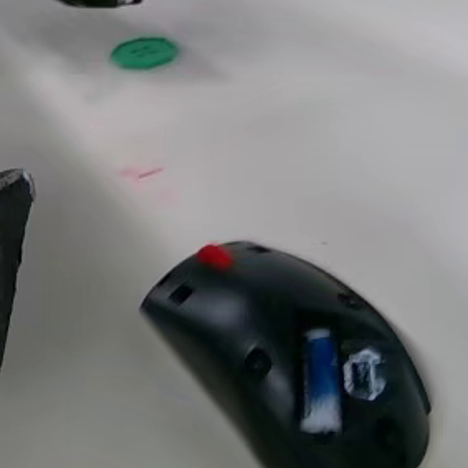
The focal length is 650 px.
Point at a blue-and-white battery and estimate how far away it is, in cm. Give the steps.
Pixel: (319, 356)
Edges: (320, 328), (320, 434)
Size in the image = 434 - 328 = 106 px
Actual size ~ 3.1 cm
Depth = focal length * actual size / size in the image = 650 * 3.1 / 106 = 19.0 cm
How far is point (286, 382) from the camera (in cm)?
19.0
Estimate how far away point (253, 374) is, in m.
0.196
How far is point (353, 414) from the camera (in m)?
0.183
